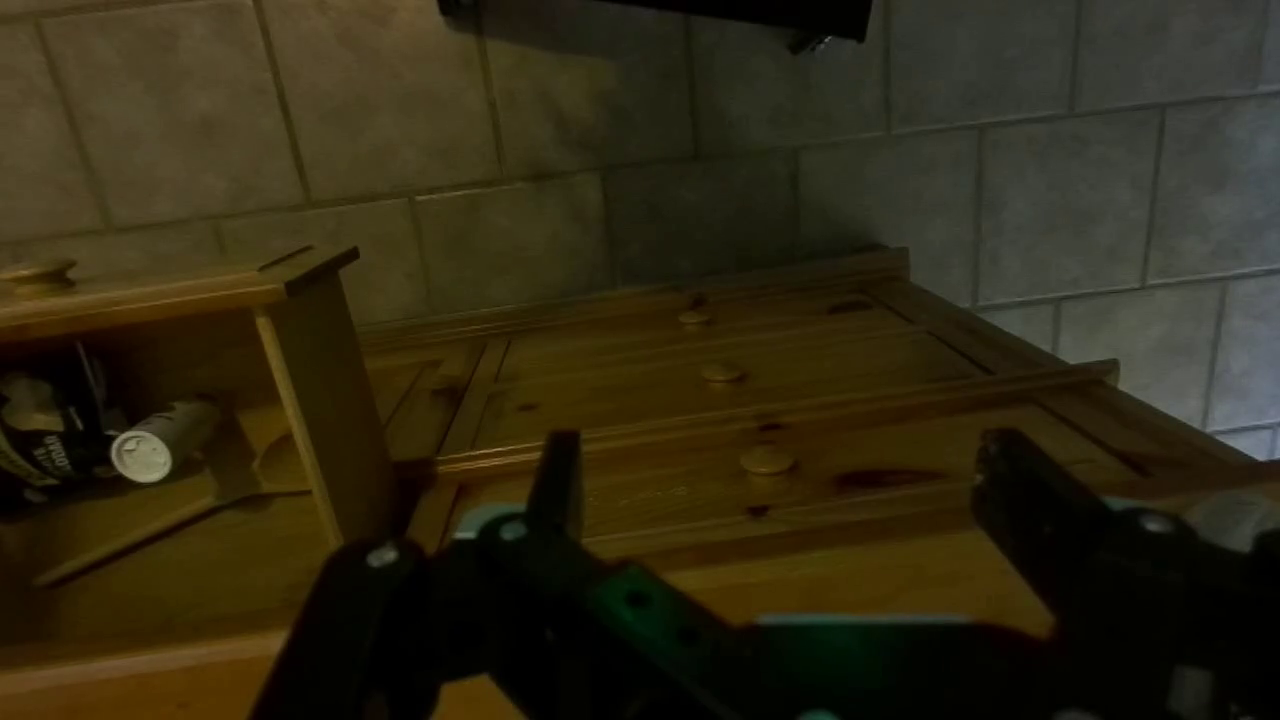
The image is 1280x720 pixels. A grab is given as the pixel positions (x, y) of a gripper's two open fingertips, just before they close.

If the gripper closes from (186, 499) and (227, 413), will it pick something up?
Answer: No

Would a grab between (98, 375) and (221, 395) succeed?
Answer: No

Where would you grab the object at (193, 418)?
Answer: [[121, 412], [201, 466]]

